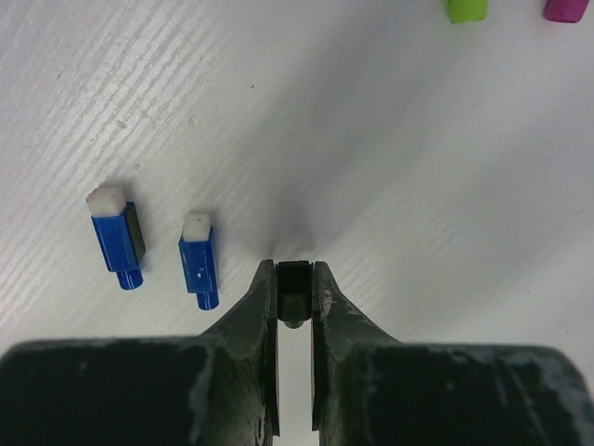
depth check: the surface at (519, 206) vs the surface at (469, 85), which is farther
Use a full sentence.
Between the surface at (519, 206) and the surface at (469, 85), the greater distance from the camera belongs to the surface at (519, 206).
From the camera, how far is the surface at (76, 240)? Use a full sentence.
From the lens, the surface at (76, 240) is about 14.0 cm away.
Quick one: depth of the surface at (417, 213)? Use a full sentence.
As far as I can tell, the surface at (417, 213) is 15.4 cm from the camera.
Determine the distance from the surface at (469, 85) to the surface at (243, 177). Use a full sentence.
distance from the surface at (469, 85) to the surface at (243, 177) is roughly 9.0 cm
